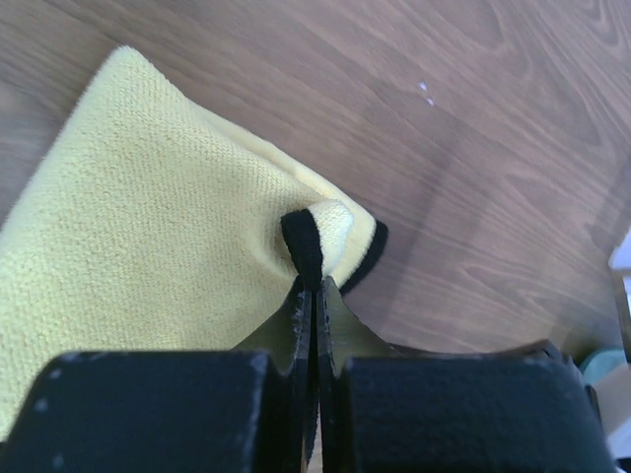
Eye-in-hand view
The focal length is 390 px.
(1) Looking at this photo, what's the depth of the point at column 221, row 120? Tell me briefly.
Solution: 16.7 cm from the camera.
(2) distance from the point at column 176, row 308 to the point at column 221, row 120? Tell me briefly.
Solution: 8.5 cm or so.
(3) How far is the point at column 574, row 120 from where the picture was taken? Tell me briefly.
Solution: I'd say 29.7 cm.
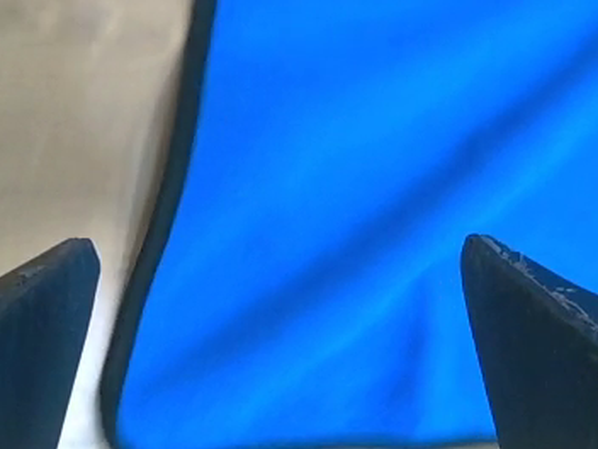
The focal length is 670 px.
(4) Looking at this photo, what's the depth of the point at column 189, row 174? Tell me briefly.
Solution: 26.4 cm from the camera.
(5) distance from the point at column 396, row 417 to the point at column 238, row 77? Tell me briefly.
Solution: 17.1 cm or so.
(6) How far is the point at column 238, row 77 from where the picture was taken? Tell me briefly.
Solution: I'd say 26.6 cm.
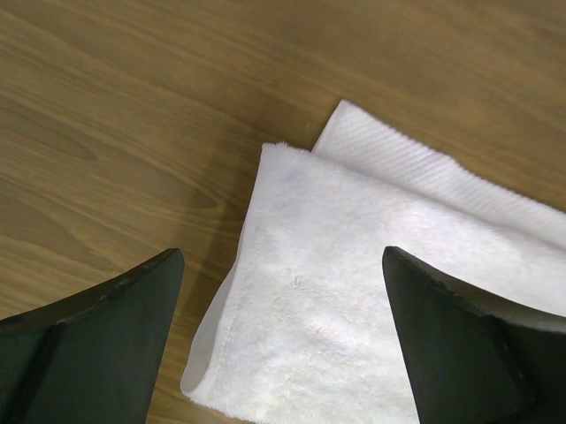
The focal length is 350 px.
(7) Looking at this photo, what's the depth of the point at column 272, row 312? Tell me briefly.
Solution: 23.8 cm from the camera.
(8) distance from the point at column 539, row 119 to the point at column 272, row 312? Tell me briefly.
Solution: 24.5 cm or so.
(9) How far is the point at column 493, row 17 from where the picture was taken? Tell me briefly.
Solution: I'd say 24.9 cm.
